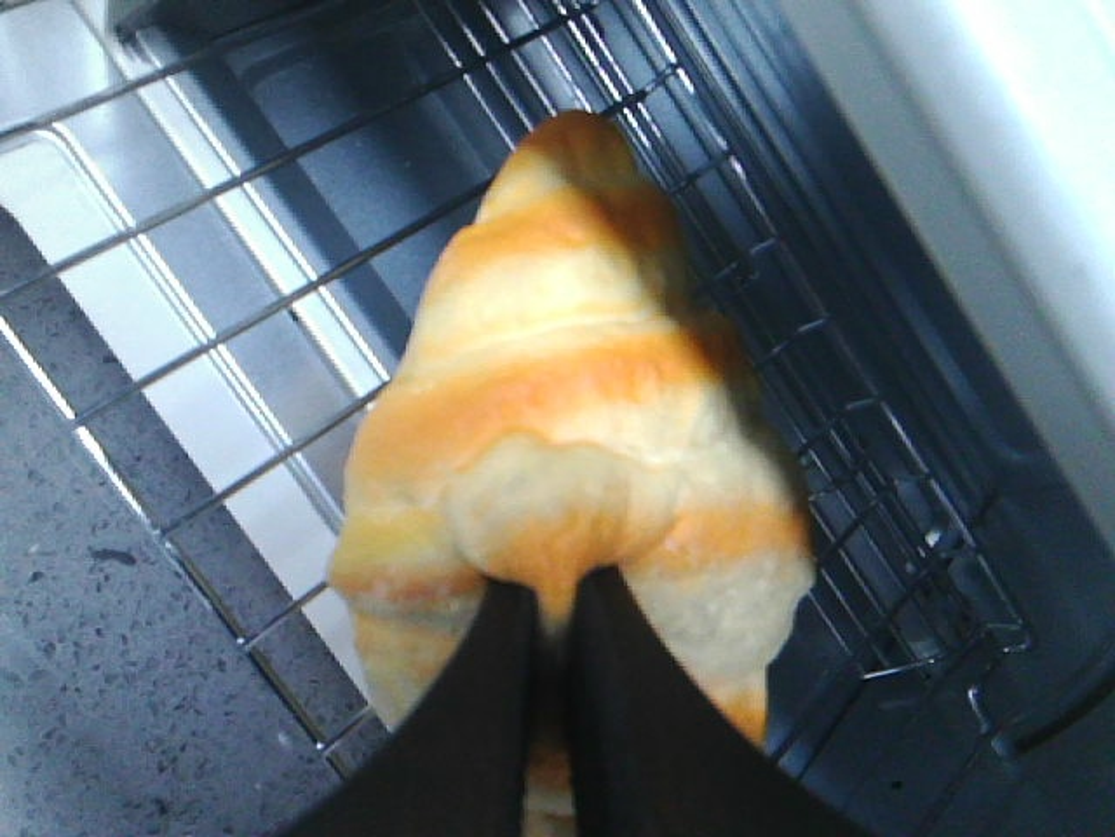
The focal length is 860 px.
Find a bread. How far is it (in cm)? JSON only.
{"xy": [567, 426], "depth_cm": 11.9}
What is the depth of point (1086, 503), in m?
0.07
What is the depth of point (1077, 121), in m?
0.07
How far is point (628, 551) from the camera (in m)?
0.12
